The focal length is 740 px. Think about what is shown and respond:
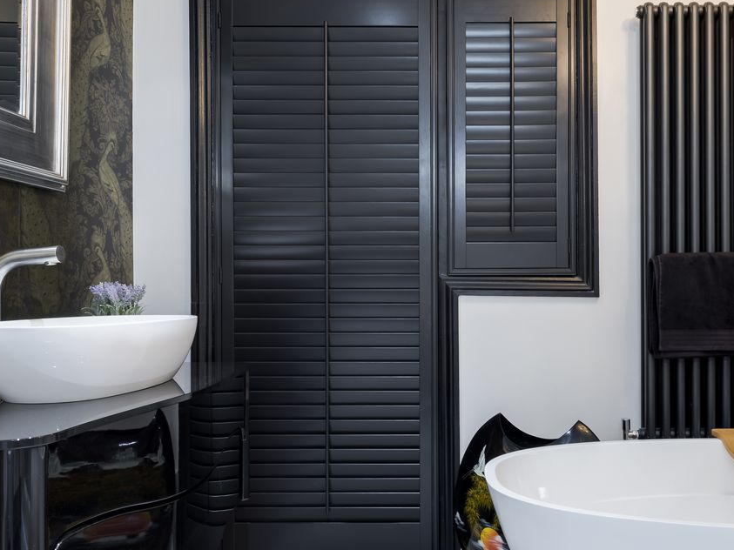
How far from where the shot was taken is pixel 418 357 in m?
2.68

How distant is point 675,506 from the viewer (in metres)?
2.16

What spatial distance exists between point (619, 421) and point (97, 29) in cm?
223

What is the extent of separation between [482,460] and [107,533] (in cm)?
127

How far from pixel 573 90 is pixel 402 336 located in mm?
1078

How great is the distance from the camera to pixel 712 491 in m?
2.18

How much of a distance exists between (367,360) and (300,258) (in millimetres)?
442

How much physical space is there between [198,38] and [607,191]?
5.14 ft

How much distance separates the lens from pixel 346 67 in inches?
107

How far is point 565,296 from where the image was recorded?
261cm

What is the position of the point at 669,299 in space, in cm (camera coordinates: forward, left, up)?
(242, -103, -8)

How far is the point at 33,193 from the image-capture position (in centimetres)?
227

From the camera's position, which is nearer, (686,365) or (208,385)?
(208,385)

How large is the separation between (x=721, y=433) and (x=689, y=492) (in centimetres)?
21

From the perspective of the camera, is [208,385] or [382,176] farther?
[382,176]

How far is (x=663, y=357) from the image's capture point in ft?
8.07

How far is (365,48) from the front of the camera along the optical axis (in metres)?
2.71

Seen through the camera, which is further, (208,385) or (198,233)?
(198,233)

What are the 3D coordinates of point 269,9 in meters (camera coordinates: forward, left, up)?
(2.75, 0.34, 0.96)

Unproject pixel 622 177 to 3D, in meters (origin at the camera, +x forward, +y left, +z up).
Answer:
(2.59, -0.92, 0.35)

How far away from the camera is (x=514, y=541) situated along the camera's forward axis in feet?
5.54
